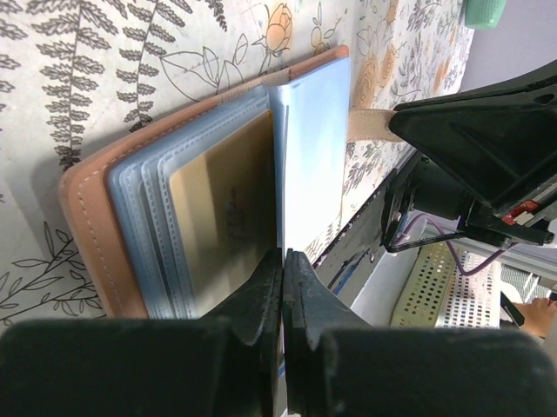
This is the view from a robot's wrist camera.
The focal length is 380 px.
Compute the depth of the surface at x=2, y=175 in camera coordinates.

About 7.9 cm.

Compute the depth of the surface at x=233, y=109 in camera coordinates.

About 12.1 cm.

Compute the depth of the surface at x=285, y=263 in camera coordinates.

About 12.4 cm.

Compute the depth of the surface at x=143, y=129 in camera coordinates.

About 10.3 cm.

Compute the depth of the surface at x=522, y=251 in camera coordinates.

About 71.7 cm.

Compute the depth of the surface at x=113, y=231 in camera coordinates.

About 9.6 cm.

